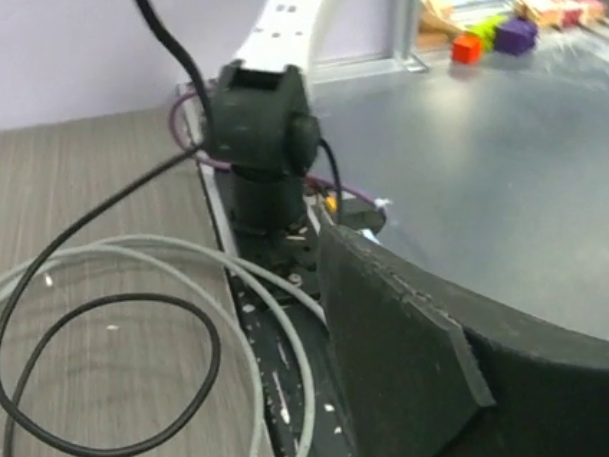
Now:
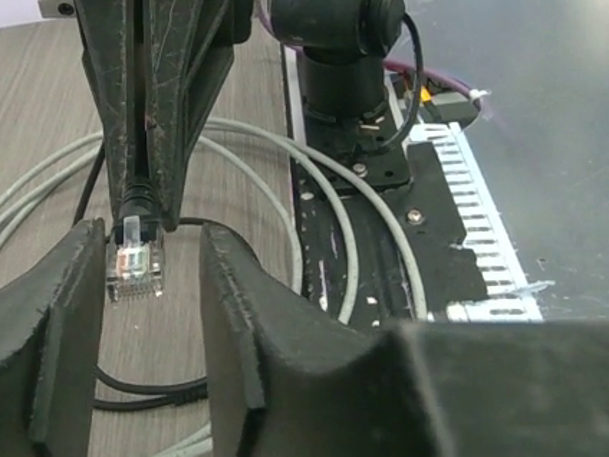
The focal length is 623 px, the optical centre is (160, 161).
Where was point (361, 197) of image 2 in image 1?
[300, 306]
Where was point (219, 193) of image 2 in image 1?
[162, 310]
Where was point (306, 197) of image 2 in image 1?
[248, 309]
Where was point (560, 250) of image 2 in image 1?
hidden
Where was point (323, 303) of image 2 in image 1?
[285, 416]
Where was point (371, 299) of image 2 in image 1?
[328, 406]
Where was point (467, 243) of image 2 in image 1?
hidden
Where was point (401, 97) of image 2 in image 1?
[314, 207]
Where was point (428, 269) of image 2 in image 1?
hidden
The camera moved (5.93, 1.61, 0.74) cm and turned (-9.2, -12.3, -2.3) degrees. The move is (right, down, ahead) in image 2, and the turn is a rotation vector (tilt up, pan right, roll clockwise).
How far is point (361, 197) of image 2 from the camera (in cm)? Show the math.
Same point in image 1: (300, 306)
Lens distortion: small
With the camera's turn undone = (300, 306) rotated by (9.2, 12.3, 2.3) degrees = (440, 218)
Parallax in x = 440 - 361 = 79 px
Pixels from centre = 440 - 160 = 280 px
Depth = (focal length · move right - pixels from centre · move ahead) / parallax = (623 · 5.93 - 280 · 0.74) / 79 = (3694.39 - 207.2) / 79 = 3487.19 / 79 = 44.1 cm
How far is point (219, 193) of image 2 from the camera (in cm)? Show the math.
Same point in image 1: (162, 310)
Lens distortion: small
With the camera's turn undone = (162, 310) rotated by (9.2, 12.3, 2.3) degrees = (292, 212)
Parallax in x = 292 - 219 = 73 px
Pixels from centre = 292 - 160 = 132 px
Depth = (focal length · move right - pixels from centre · move ahead) / parallax = (623 · 5.93 - 132 · 0.74) / 73 = (3694.39 - 97.68) / 73 = 3596.71 / 73 = 49.3 cm
